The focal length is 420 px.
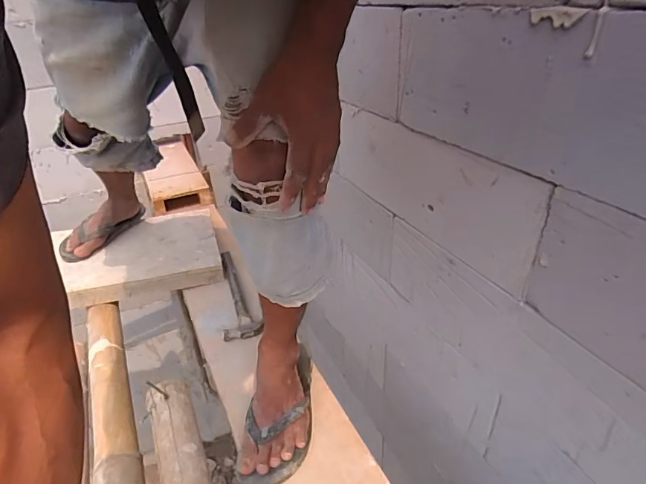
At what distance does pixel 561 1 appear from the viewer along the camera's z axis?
1.671 feet

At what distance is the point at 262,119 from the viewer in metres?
0.40

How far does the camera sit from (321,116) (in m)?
0.41

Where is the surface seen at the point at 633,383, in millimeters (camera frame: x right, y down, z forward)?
(386, 177, 555)

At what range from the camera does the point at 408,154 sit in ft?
2.85

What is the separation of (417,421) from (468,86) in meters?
0.83

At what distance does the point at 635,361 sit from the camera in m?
0.54

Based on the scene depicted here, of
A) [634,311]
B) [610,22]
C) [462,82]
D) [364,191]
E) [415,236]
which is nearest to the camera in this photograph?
[610,22]

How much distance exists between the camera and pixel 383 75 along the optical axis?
85.2 centimetres

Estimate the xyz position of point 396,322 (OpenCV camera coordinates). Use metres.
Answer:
(0.189, 0.209, 1.111)

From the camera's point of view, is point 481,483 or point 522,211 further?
point 481,483

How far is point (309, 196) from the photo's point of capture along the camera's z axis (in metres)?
0.45

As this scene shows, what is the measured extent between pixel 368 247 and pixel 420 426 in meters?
0.48

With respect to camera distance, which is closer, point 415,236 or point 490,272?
point 490,272

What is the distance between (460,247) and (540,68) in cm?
33.0

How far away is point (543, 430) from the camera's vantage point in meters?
0.70

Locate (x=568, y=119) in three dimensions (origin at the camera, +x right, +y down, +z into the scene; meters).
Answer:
(0.290, -0.147, 0.521)

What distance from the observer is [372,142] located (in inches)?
38.36

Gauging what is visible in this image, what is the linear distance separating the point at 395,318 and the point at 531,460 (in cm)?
42.7

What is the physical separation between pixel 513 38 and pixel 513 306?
39.9cm

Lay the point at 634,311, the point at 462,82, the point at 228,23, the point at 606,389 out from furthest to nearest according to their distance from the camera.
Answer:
the point at 462,82, the point at 606,389, the point at 634,311, the point at 228,23

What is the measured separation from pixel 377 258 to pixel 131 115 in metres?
0.69

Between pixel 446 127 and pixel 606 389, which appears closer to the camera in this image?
pixel 606 389
